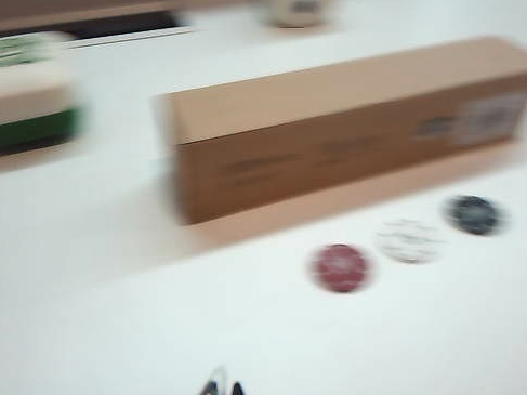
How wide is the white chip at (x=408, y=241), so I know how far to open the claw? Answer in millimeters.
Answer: It's about 43 millimeters across.
